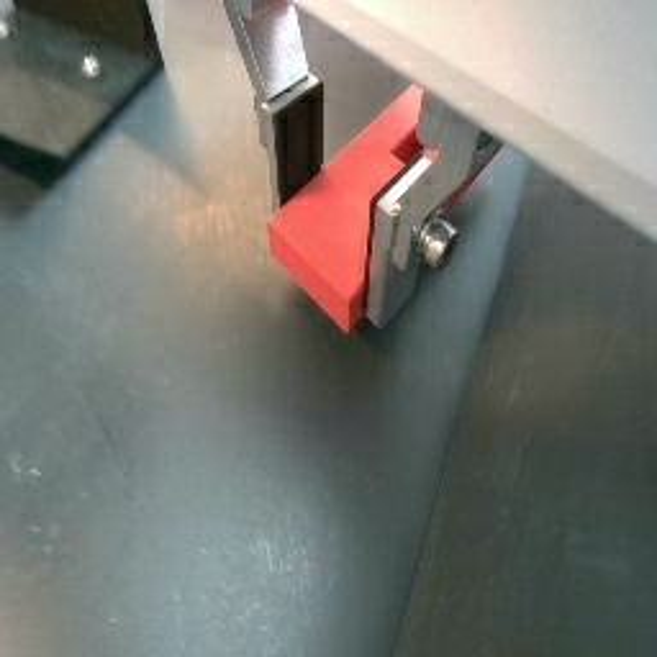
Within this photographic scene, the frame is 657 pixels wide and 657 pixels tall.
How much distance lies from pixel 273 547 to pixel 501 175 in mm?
162

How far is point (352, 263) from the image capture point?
0.446 ft

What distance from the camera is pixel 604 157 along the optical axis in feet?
0.20

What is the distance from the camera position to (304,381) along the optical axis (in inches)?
5.86

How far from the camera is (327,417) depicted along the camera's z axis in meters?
0.14

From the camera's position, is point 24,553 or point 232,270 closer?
point 24,553

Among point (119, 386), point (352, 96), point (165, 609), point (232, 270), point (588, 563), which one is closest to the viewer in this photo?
point (588, 563)

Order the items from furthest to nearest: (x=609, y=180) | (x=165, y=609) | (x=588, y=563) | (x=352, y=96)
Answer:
(x=352, y=96), (x=165, y=609), (x=588, y=563), (x=609, y=180)

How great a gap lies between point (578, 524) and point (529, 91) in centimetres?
7.0

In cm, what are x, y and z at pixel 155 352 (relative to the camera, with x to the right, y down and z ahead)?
(-6.5, 0.7, 15.6)

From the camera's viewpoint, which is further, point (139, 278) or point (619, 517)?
point (139, 278)

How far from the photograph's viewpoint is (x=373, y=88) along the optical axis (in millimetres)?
224

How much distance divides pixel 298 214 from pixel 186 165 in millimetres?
86

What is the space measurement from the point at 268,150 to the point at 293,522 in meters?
0.10

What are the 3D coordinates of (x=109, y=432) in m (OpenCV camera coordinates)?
(-0.076, 0.028, 0.142)

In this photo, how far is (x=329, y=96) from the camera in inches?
8.75

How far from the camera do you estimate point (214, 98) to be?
224mm

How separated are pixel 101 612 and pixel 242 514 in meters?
0.05

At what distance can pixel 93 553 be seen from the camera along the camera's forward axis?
0.412ft

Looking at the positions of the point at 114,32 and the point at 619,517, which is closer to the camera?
the point at 619,517

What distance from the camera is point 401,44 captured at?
0.248ft

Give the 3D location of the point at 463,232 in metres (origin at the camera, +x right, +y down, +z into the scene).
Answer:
(0.063, -0.032, 0.177)
